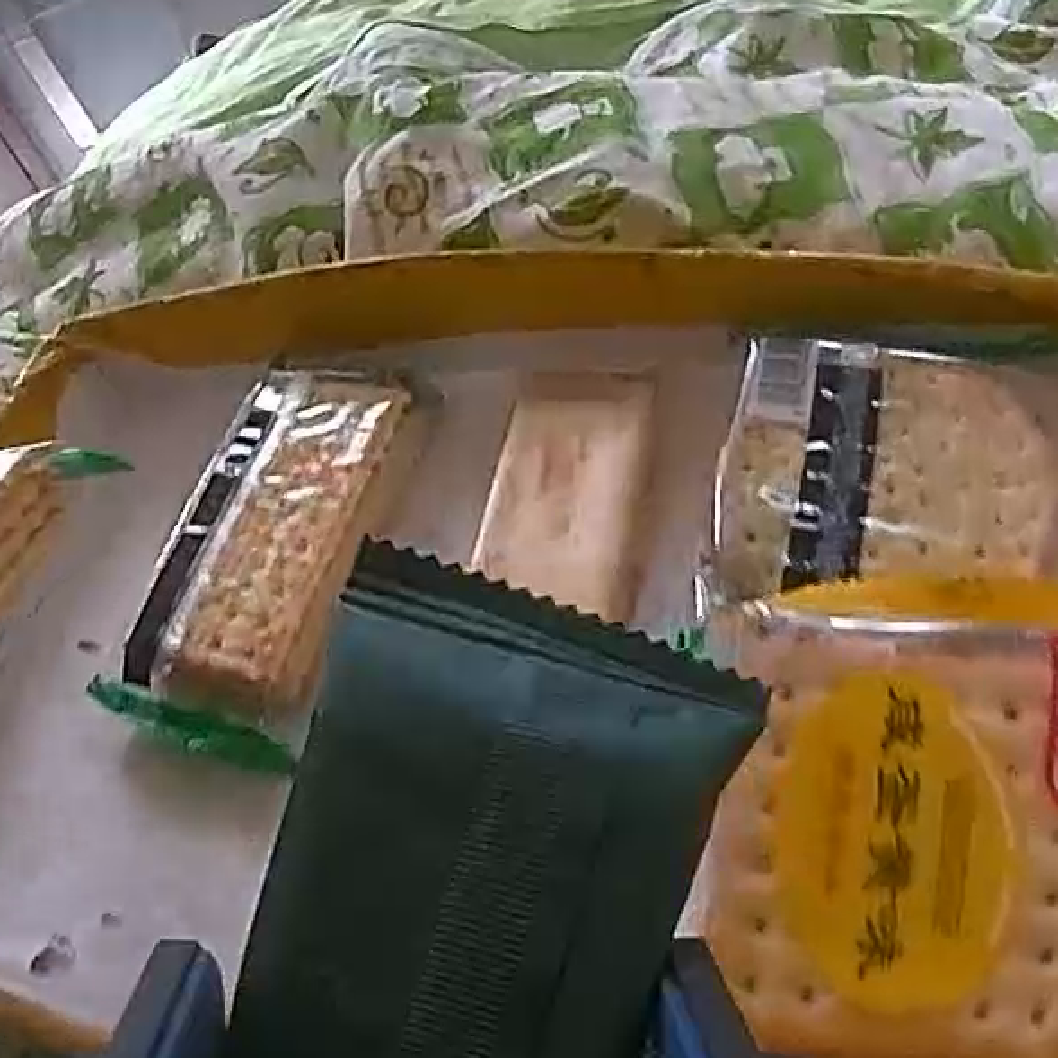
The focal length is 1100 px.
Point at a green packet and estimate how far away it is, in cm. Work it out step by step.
Position in the image: (514, 771)
Opposite edges: (254, 926), (642, 1045)
Span in the image = sqrt((642 - 254)^2 + (1045 - 926)^2) = 406 px
Physical span: about 4.4 cm
Depth = focal length * physical span / span in the image = 1100 * 4.4 / 406 = 11.9 cm
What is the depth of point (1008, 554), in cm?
19.4
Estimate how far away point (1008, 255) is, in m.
0.219
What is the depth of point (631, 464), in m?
0.242
